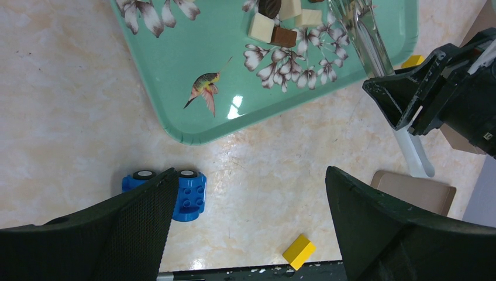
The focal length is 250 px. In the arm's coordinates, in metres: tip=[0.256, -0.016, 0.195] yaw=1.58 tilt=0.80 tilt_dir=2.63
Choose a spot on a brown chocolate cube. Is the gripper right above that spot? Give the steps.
Brown chocolate cube: pixel (283, 35)
Spot straight below the gripper: (186, 131)
Offset right in the picture ≈ 0.122 m
Offset up in the picture ≈ 0.116 m
Picture right, in the arm's axes = (cos(yaw), sin(yaw)) = (cos(1.58), sin(1.58)) = (-0.009, 1.000)
Picture up, in the arm's axes = (-sin(yaw), cos(yaw)) = (-1.000, -0.009)
Move = offset right × picture right + offset up × picture up = 0.122 × (-0.009, 1.000) + 0.116 × (-1.000, -0.009) = (-0.117, 0.121) m
Goal = tip + move = (0.256, -0.016) + (-0.117, 0.121) = (0.139, 0.105) m
Length of the move = √((-0.117)² + 0.121²) = 0.168 m
Lined up (within 0.02 m)? 0.168 ≥ 0.02, so no
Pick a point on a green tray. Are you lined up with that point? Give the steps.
Green tray: pixel (193, 47)
Spot straight below the gripper: (186, 131)
Offset right in the picture ≈ 0.012 m
Offset up in the picture ≈ 0.097 m
Picture right, in the arm's axes = (cos(yaw), sin(yaw)) = (cos(1.58), sin(1.58)) = (-0.009, 1.000)
Picture up, in the arm's axes = (-sin(yaw), cos(yaw)) = (-1.000, -0.009)
Move = offset right × picture right + offset up × picture up = 0.012 × (-0.009, 1.000) + 0.097 × (-1.000, -0.009) = (-0.097, 0.011) m
Goal = tip + move = (0.256, -0.016) + (-0.097, 0.011) = (0.159, -0.005) m
Length of the move = √((-0.097)² + 0.011²) = 0.098 m
Lined up (within 0.02 m)? 0.098 ≥ 0.02, so no
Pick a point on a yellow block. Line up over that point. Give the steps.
Yellow block: pixel (300, 250)
Spot straight below the gripper: (186, 131)
Offset right in the picture ≈ 0.176 m
Offset up in the picture ≈ -0.212 m
Picture right, in the arm's axes = (cos(yaw), sin(yaw)) = (cos(1.58), sin(1.58)) = (-0.009, 1.000)
Picture up, in the arm's axes = (-sin(yaw), cos(yaw)) = (-1.000, -0.009)
Move = offset right × picture right + offset up × picture up = 0.176 × (-0.009, 1.000) + (-0.212) × (-1.000, -0.009) = (0.210, 0.178) m
Goal = tip + move = (0.256, -0.016) + (0.210, 0.178) = (0.466, 0.162) m
Length of the move = √(0.210² + 0.178²) = 0.275 m
Lined up before the move (within 0.02 m)? 0.275 ≥ 0.02, so no
